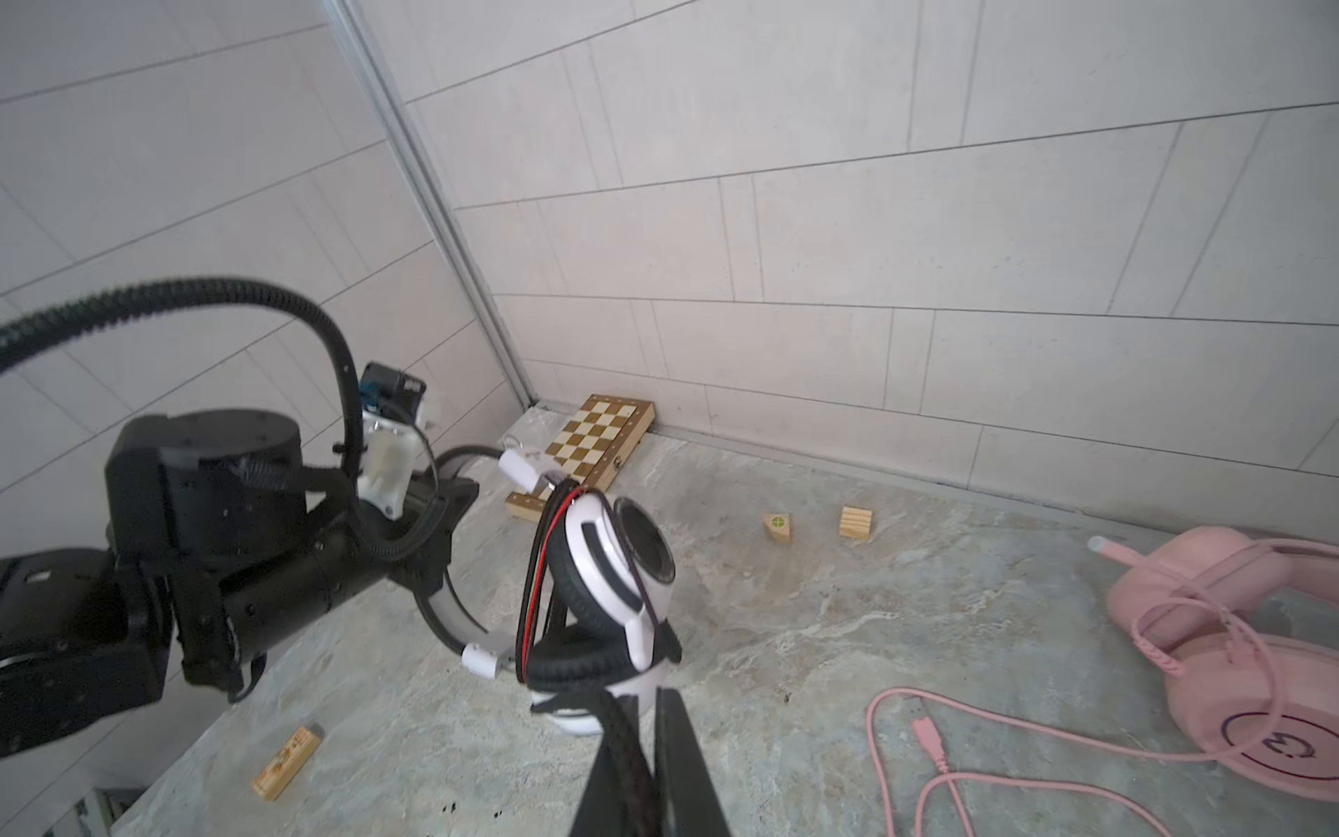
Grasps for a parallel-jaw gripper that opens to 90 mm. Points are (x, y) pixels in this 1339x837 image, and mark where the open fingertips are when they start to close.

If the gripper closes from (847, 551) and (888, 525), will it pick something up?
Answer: No

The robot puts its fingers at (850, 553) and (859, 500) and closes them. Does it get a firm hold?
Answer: Yes

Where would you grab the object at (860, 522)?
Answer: [[832, 521], [879, 529]]

